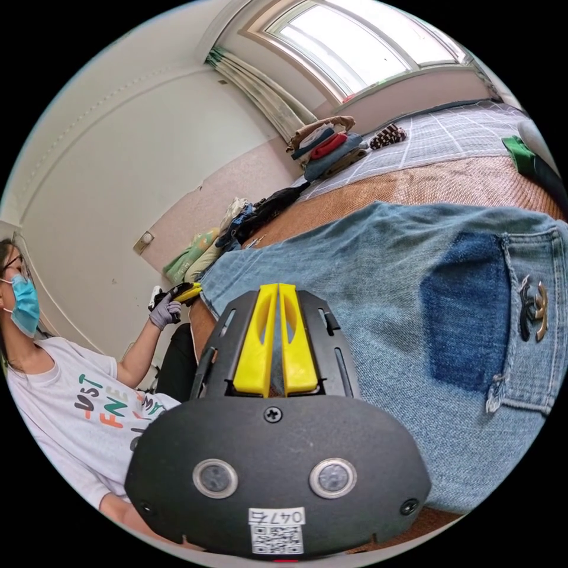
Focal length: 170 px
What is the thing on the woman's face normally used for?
Covering the nose and mouth
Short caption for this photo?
Handling clothes on a bed
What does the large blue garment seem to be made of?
Denim
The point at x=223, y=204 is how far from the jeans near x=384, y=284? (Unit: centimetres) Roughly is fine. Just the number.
234
